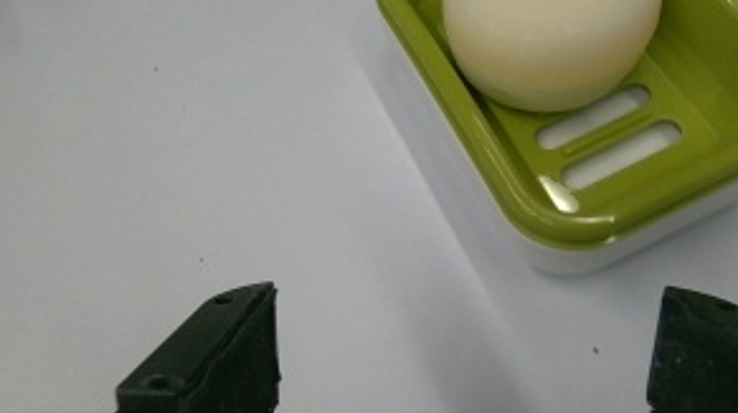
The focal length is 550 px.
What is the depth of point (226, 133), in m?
0.218
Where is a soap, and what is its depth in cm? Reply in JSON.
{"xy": [551, 29], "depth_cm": 16.1}
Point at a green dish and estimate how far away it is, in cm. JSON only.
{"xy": [726, 79], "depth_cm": 17.4}
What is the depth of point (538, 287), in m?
0.175
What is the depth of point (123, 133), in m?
0.228
